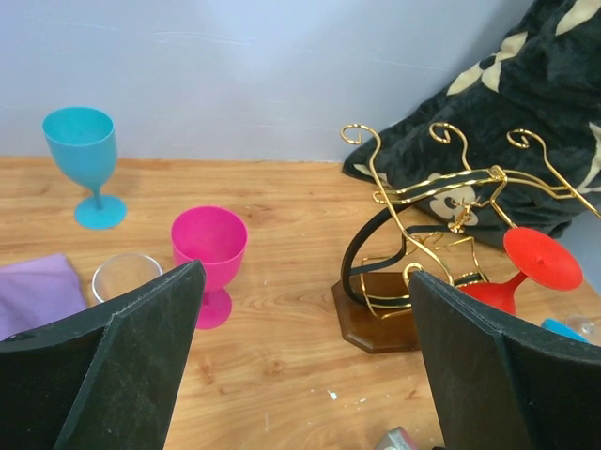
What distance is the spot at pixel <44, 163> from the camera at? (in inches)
24.5 in
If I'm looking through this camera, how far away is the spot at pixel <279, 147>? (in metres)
0.755 m
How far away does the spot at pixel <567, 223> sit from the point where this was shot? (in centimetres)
73.6 cm
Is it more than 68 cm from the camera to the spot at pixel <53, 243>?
no
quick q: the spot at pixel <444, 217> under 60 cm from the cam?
no
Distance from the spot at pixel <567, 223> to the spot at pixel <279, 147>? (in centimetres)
60.7 cm
